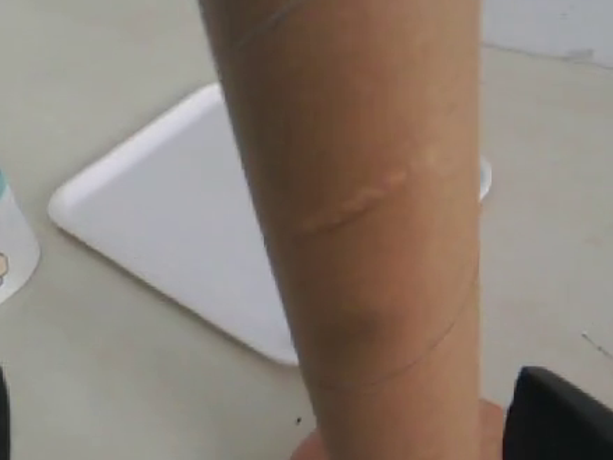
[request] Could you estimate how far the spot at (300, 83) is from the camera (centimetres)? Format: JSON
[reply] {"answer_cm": 11.7}
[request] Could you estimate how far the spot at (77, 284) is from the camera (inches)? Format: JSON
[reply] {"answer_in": 17.1}
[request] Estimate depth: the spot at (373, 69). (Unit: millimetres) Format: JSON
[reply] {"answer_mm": 114}
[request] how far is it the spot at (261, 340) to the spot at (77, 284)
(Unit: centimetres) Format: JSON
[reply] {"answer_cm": 14.2}
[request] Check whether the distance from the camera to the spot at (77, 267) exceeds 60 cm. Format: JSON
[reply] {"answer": false}
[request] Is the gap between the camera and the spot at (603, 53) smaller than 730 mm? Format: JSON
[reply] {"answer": true}
